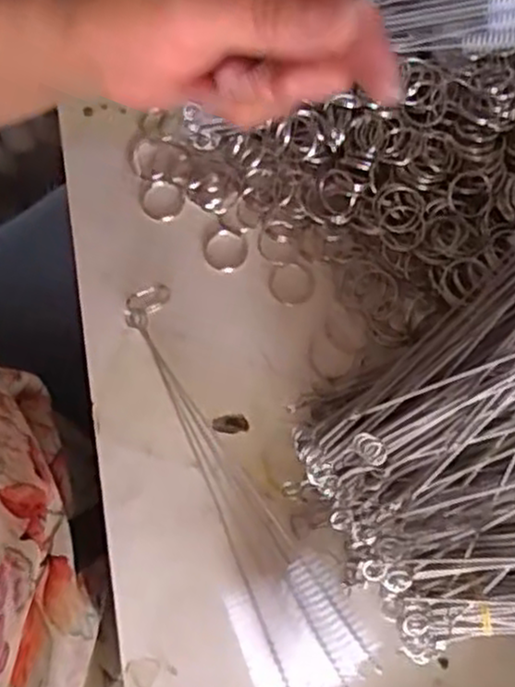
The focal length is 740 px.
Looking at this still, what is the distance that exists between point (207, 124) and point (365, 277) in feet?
0.415

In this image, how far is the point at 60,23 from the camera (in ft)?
0.839

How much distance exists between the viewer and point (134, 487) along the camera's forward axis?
1.212 ft

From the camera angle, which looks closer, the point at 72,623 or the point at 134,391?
the point at 72,623

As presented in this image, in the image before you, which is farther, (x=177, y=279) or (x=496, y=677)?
(x=177, y=279)

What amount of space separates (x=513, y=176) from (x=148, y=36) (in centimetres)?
22.2

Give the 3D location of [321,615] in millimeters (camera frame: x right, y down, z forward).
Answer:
(29, 119, 335)

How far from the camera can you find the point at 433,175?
0.388 metres

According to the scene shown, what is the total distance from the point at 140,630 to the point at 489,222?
26.6 centimetres

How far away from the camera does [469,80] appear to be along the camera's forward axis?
0.388 m

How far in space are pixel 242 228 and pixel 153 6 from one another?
0.599 ft

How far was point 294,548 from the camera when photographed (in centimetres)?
34.7

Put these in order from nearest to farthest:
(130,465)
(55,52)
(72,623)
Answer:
(55,52) → (72,623) → (130,465)

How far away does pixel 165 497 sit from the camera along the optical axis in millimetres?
365

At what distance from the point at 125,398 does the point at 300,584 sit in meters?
0.125

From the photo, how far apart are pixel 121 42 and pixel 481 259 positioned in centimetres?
21.3

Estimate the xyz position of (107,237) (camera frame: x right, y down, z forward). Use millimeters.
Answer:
(-83, -60, 411)

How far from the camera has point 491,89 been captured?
1.237ft

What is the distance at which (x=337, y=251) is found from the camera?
402 mm

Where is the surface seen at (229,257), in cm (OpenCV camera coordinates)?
(-1.5, -4.8, 40.5)

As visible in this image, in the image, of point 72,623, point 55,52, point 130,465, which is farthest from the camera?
point 130,465

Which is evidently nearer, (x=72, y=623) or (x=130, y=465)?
(x=72, y=623)

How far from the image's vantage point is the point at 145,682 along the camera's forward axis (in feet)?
1.125
